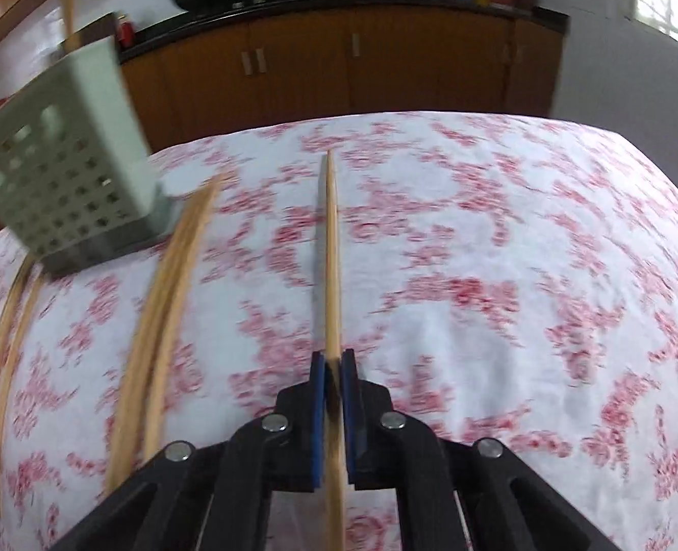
Order the spot at pixel <214, 199> and the flowered tablecloth near <513, 269> by distance to the camera: which is closest?
the flowered tablecloth near <513, 269>
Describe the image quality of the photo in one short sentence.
The image is somewhat soft and grainy, with bright light coming from the upper right.
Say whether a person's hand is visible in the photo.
No, none is visible.
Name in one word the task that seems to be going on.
Grasping
I'm trying to figure out if the spot at pixel <285, 450> or the spot at pixel <550, 319> is closer to the camera. Which?
the spot at pixel <285, 450>
